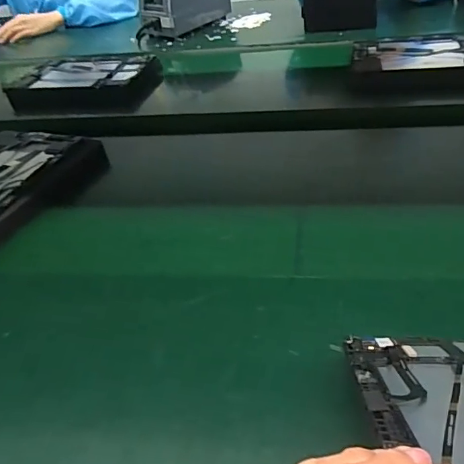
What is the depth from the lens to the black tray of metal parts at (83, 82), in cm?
90.3
